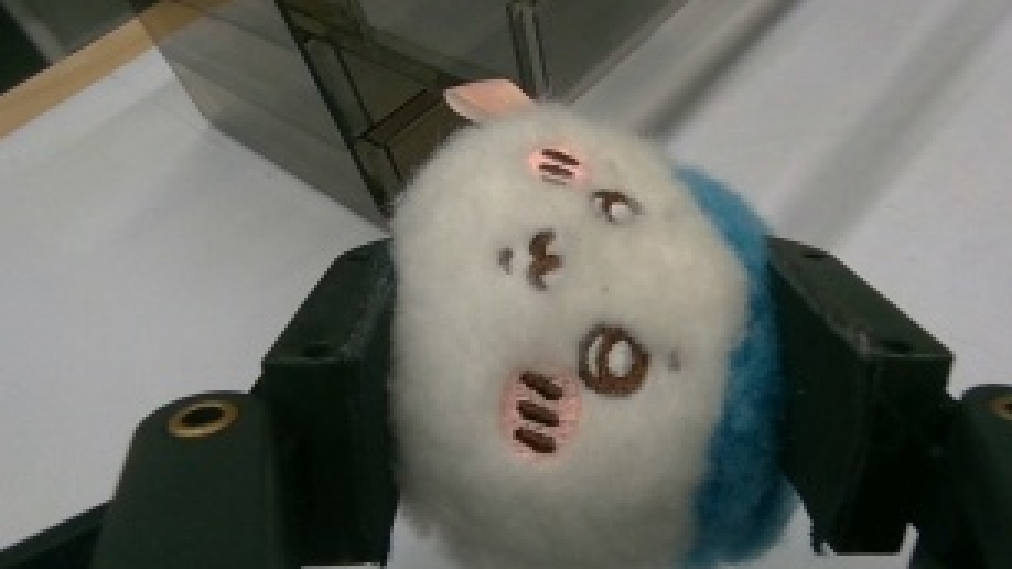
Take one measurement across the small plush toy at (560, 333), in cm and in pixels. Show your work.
Actual size ≈ 5.0 cm
Edge pixels: (396, 349), (771, 314)
Size in pixels = √((771 - 396)² + (349 - 314)²) = 377 px
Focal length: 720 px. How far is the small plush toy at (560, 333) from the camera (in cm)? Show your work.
Depth = focal length · actual size / size in pixels = 720 · 5.0 / 377 = 9.5 cm
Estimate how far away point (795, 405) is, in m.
0.093
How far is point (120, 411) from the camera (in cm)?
21.6
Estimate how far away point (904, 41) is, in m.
0.251
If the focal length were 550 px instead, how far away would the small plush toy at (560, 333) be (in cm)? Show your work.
Depth = focal length · actual size / size in pixels = 550 · 5.0 / 377 = 7.3 cm
